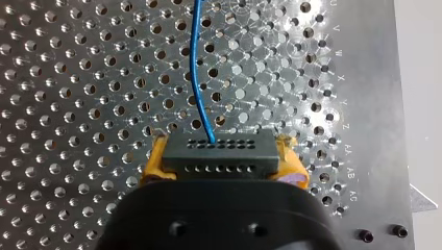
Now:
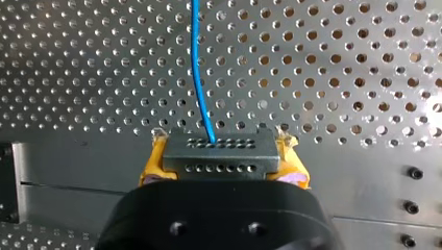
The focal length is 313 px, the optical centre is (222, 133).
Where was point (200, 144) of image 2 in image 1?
on the gripper
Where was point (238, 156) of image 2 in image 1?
moved
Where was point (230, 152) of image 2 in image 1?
moved
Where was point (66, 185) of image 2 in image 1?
out of view
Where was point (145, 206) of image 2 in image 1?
on the gripper
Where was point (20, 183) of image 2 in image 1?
out of view
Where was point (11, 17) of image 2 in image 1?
out of view
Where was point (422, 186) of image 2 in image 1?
out of view
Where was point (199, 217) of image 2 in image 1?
on the gripper
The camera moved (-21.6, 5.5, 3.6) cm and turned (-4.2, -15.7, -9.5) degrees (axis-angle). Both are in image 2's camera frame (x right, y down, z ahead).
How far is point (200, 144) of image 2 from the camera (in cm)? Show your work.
Same point in image 1: it moves with the camera, so can't triangulate
Depth ≈ 12.2 cm
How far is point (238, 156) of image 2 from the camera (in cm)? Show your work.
Same point in image 1: it moved, so can't triangulate
Depth ≈ 11.3 cm
